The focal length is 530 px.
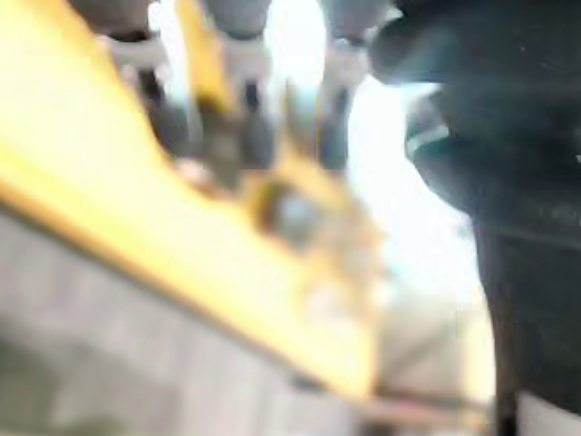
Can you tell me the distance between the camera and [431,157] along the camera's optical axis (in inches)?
2.87

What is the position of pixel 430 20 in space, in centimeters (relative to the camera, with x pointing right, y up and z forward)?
(1.6, 2.2, 6.3)

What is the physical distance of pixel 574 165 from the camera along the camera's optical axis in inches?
2.23

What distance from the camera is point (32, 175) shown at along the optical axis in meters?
0.517

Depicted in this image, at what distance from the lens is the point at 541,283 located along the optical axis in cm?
6.7

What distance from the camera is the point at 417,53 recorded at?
2.59 inches

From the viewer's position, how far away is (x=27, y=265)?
0.699 m

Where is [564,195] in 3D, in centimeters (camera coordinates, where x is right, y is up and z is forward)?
(2.8, 0.2, 5.6)

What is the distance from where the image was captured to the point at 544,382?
72 mm

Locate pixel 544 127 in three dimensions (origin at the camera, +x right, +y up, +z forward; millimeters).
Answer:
(27, 9, 58)

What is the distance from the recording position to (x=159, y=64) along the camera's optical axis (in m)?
0.134

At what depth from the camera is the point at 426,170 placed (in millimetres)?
74
